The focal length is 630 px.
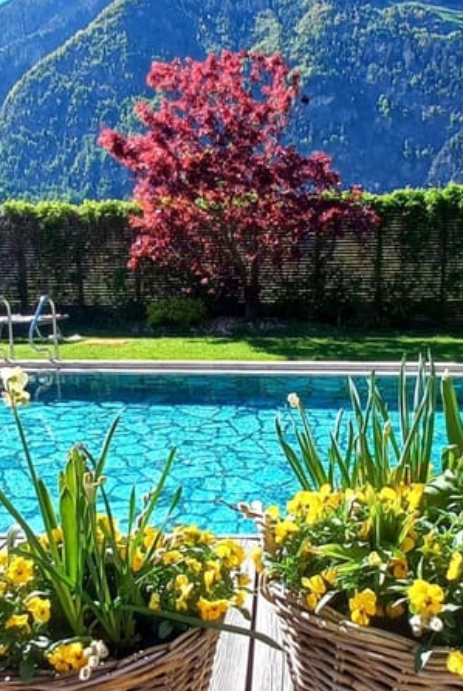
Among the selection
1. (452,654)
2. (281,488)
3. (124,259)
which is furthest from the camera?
(124,259)

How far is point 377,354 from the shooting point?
321 inches

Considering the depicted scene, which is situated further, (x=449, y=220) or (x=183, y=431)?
(x=449, y=220)

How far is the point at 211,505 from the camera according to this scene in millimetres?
4449

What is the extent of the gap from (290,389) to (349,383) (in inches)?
212

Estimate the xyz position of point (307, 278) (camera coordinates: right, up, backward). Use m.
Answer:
(1.35, 1.20, -11.17)

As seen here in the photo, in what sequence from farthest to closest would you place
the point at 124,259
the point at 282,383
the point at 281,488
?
the point at 124,259 > the point at 282,383 > the point at 281,488

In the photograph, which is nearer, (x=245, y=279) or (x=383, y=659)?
(x=383, y=659)

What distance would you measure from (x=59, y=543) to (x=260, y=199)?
29.8 feet

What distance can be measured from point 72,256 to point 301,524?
1124 cm

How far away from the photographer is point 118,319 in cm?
1167

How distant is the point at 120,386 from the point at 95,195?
2676 inches

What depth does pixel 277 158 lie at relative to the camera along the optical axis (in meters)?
9.74

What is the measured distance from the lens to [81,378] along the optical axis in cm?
735

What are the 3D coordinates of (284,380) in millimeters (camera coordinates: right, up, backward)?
(600, -387, -7164)

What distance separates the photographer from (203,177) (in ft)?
31.4

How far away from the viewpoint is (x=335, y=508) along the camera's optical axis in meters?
1.15

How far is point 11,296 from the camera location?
12.0 meters

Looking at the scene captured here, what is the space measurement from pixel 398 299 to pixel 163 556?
10339 millimetres

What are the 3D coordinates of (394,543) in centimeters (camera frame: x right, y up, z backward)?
(28, -33, -107)

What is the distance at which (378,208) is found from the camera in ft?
35.6

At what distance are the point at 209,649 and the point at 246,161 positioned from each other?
8995 mm

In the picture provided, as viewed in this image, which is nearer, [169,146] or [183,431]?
[183,431]
